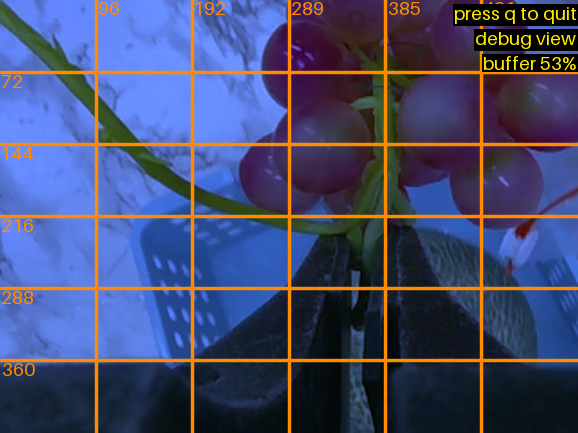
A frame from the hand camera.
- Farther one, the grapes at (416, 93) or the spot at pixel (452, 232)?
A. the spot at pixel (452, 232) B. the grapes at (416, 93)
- A
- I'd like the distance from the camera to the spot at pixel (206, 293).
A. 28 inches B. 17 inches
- B
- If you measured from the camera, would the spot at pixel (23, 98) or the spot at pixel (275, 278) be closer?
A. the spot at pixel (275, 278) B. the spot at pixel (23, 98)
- A
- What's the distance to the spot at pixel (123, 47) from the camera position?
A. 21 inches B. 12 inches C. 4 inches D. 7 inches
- A
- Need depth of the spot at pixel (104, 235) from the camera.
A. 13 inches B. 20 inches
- B
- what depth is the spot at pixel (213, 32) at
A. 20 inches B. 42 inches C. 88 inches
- A
